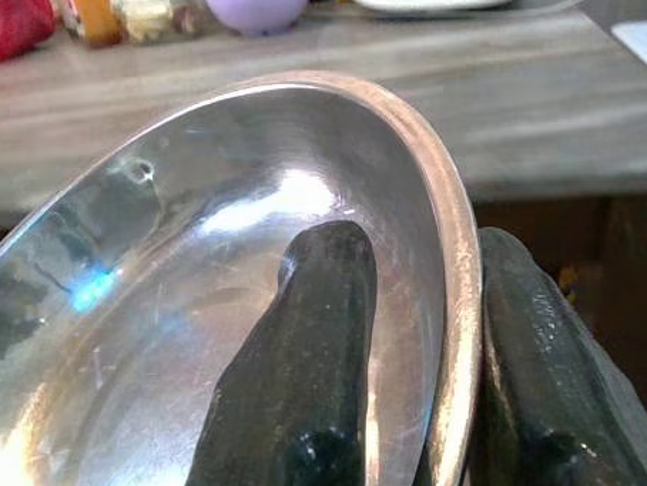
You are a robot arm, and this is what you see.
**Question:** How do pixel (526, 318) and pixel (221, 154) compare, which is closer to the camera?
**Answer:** pixel (526, 318)

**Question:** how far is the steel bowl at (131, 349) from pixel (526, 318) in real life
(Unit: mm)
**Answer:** 140 millimeters

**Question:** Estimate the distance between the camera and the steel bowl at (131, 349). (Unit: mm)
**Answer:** 180 millimeters

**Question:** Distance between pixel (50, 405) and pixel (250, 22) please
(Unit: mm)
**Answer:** 584 millimeters

